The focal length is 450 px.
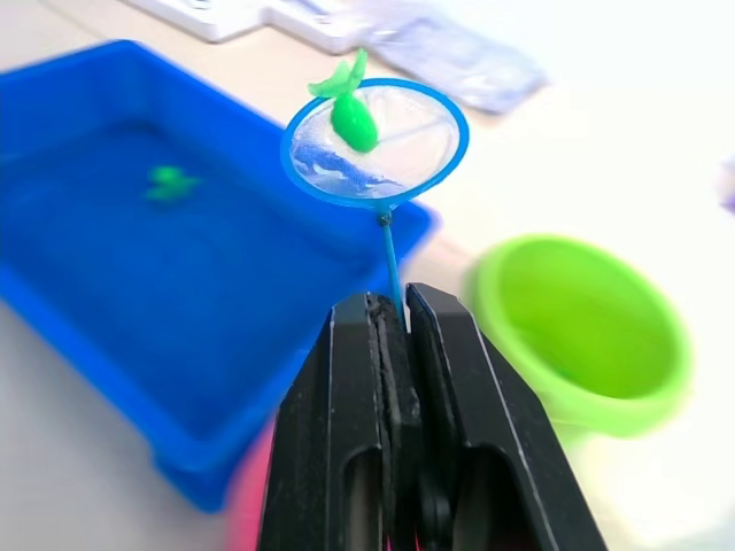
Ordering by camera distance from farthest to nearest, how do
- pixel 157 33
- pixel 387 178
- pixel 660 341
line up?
pixel 157 33 > pixel 660 341 > pixel 387 178

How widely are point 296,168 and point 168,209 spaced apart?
206 mm

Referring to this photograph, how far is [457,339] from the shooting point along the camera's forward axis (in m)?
0.068

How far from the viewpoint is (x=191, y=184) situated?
0.353 m

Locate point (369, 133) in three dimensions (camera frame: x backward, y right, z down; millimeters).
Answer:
(-177, 0, -54)

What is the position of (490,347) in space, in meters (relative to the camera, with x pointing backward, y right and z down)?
(-0.068, 0.018, 0.011)

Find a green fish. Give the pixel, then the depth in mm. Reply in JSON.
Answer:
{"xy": [354, 117], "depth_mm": 177}

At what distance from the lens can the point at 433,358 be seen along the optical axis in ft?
0.219

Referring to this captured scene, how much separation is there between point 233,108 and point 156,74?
0.264 ft

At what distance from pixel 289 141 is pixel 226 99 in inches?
7.30

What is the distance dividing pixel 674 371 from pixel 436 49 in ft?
1.815

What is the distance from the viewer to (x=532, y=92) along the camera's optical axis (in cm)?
63.4

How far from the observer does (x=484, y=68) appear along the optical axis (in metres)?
0.620

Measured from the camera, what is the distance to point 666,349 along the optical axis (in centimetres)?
23.3

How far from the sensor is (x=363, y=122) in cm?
17.7

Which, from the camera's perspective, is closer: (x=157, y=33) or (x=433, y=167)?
(x=433, y=167)

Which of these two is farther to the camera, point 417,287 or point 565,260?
point 565,260

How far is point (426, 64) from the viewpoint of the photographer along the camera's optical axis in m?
0.596
